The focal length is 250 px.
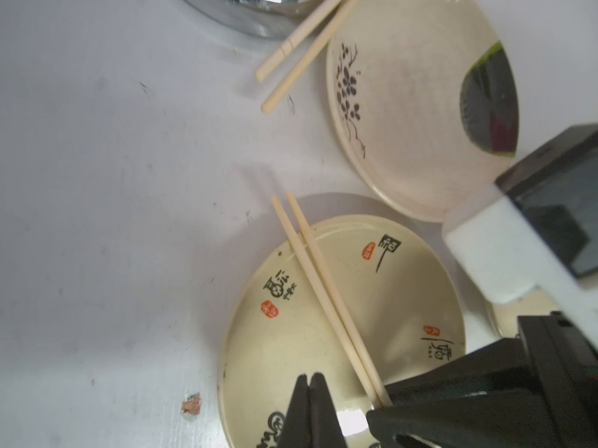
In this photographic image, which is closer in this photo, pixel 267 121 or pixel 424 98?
pixel 267 121

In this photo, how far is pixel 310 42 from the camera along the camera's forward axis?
0.166 m

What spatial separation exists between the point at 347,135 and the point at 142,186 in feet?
0.396

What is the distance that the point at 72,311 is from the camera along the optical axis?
4.54 inches

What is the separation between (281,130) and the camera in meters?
0.159

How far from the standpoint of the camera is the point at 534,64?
245mm

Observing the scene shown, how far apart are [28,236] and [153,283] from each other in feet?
0.184

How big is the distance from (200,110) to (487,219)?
0.143 metres

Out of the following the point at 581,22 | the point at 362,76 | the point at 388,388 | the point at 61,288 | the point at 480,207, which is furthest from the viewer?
the point at 581,22

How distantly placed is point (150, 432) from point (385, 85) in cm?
24.1

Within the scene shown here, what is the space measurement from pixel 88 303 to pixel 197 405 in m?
0.073

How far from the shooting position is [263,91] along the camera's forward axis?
157 mm

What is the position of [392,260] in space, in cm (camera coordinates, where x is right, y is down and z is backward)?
(6.1, 2.2, -16.1)

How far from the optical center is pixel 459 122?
0.650 feet

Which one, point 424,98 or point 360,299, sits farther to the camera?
point 424,98

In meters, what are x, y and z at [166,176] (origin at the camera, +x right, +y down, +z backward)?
(-0.071, -0.023, -0.135)

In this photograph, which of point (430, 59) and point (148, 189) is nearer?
point (148, 189)

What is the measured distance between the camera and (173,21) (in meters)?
0.145

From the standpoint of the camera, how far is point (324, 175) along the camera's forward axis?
16.4 centimetres

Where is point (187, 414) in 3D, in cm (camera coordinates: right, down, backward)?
(-5.9, 9.4, -12.5)

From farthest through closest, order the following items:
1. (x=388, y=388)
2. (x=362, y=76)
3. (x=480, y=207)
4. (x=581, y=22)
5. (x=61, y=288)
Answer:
1. (x=581, y=22)
2. (x=362, y=76)
3. (x=388, y=388)
4. (x=61, y=288)
5. (x=480, y=207)

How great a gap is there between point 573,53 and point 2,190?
46.1 centimetres

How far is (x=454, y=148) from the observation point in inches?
7.70
